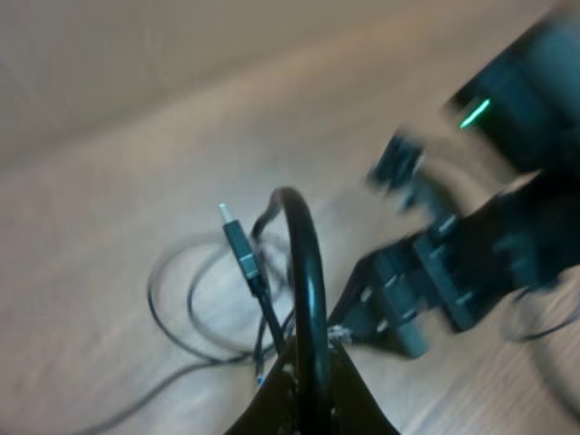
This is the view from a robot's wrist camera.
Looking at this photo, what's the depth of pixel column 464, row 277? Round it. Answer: 23 cm
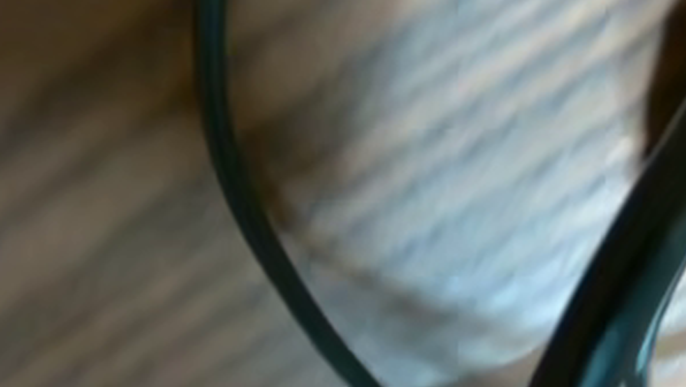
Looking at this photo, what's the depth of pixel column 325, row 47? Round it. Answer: 11 cm
